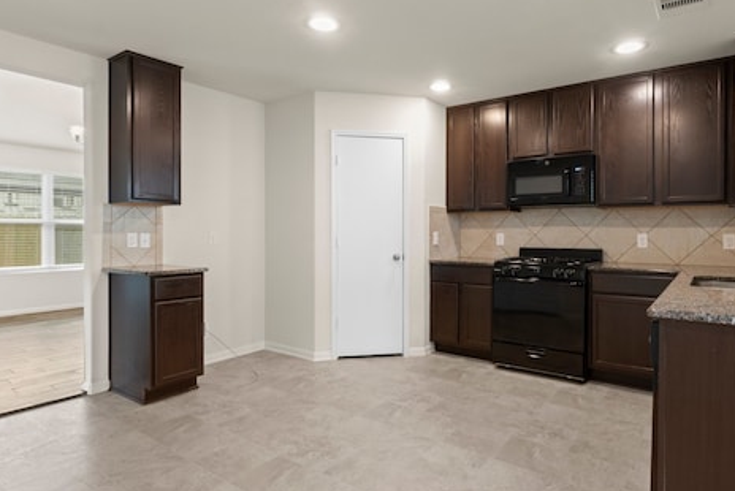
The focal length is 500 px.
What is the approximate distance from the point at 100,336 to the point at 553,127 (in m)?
3.81

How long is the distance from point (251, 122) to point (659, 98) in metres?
3.45

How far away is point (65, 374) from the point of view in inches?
165

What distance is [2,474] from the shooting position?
2563mm

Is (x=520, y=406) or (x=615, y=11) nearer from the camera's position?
(x=615, y=11)

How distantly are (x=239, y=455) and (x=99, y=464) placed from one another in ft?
2.20

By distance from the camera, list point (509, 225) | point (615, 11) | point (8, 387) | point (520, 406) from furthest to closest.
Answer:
point (509, 225) → point (8, 387) → point (520, 406) → point (615, 11)

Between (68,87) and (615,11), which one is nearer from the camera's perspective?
(615,11)

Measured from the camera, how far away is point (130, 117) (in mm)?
3580

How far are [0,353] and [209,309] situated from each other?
2050mm

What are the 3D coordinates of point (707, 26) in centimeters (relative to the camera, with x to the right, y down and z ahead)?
(203, -131, 277)

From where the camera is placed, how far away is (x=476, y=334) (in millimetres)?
4251

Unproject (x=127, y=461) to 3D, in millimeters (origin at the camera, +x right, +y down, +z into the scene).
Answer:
(-1186, 1082, 2641)

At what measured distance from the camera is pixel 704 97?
3.29m

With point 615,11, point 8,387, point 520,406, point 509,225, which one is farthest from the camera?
point 509,225

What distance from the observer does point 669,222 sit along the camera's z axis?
3720mm

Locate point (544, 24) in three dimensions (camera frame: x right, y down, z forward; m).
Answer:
(1.06, -1.32, 2.86)

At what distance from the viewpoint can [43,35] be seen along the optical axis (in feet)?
11.0

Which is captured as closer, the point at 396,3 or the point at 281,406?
the point at 396,3

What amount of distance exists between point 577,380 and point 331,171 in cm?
261

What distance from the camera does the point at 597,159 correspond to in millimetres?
3773

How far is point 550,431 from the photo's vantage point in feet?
9.11

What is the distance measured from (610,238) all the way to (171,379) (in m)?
3.52
